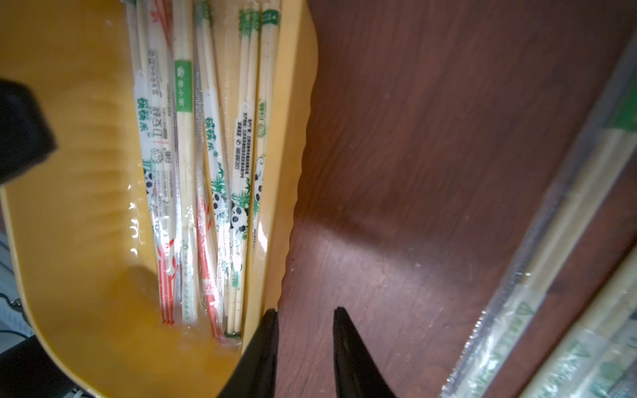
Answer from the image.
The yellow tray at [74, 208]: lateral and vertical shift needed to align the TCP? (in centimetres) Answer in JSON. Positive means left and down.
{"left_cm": 15.7, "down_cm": -1.6}

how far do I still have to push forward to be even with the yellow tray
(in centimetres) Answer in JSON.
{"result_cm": 6.4}

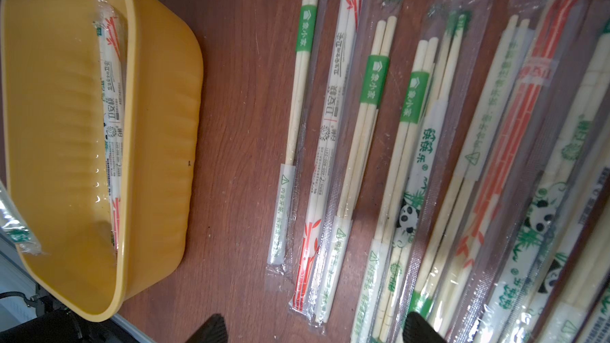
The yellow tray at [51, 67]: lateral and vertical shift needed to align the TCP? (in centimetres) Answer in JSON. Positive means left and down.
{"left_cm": 25.5, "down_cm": -9.4}

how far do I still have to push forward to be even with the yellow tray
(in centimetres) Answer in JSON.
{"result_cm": 18.0}

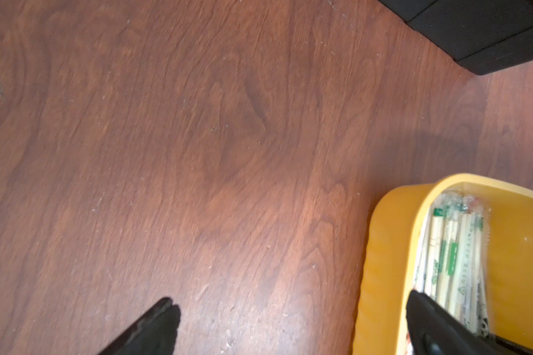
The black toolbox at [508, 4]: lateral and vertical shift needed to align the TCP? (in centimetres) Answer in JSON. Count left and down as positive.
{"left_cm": -15.7, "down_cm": -10.5}

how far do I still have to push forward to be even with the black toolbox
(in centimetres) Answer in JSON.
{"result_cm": 14.7}

